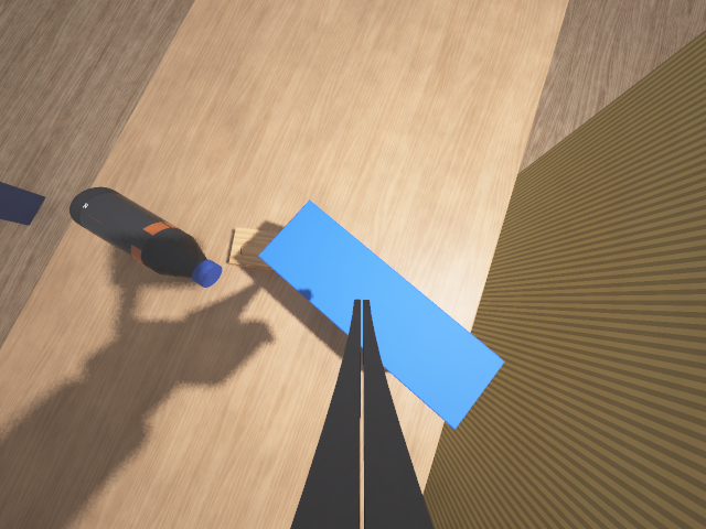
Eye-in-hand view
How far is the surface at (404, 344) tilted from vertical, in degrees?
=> 90°
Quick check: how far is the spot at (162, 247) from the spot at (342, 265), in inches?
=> 8.3in
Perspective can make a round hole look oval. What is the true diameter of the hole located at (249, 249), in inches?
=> 0.9in
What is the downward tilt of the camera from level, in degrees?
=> 82°
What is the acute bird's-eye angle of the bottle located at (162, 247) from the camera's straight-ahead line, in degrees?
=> 58°
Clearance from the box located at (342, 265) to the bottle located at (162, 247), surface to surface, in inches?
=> 3.3in
